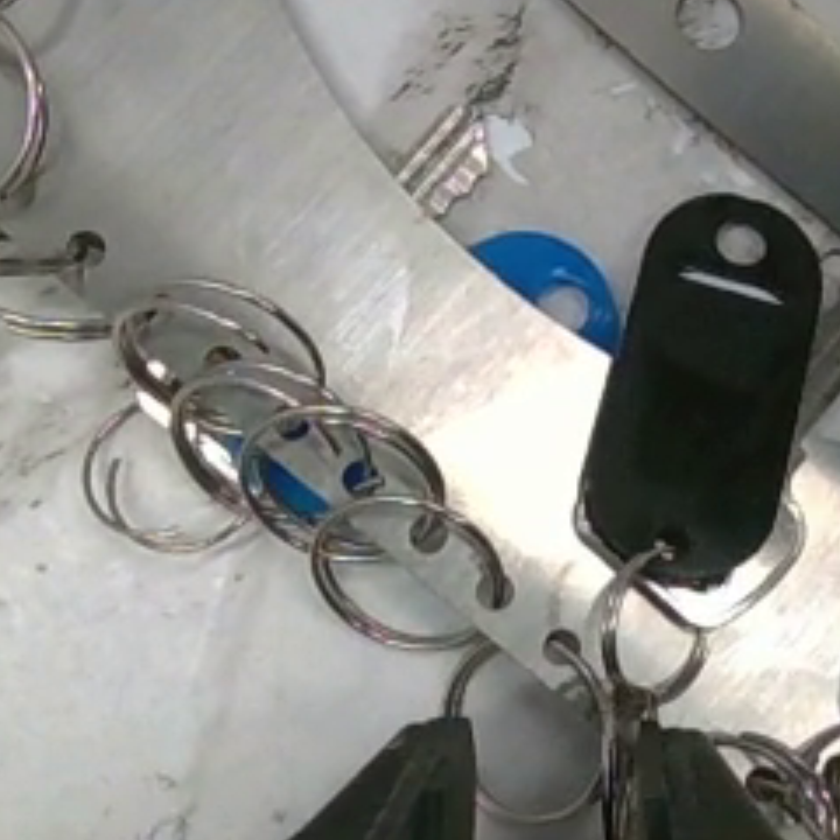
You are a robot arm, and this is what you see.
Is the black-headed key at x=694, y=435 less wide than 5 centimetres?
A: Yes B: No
A
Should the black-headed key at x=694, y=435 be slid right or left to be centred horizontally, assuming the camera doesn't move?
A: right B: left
B
